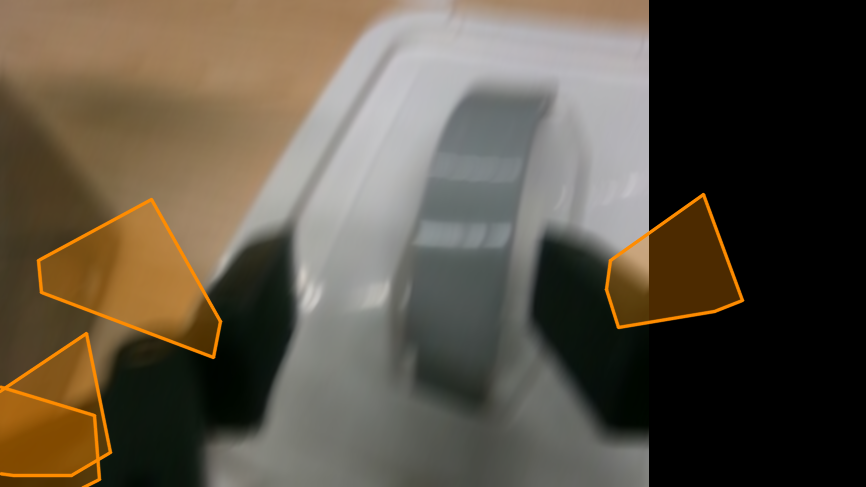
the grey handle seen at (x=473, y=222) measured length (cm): 9.6
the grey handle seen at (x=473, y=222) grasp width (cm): 2.7
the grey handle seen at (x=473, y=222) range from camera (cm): 12.0
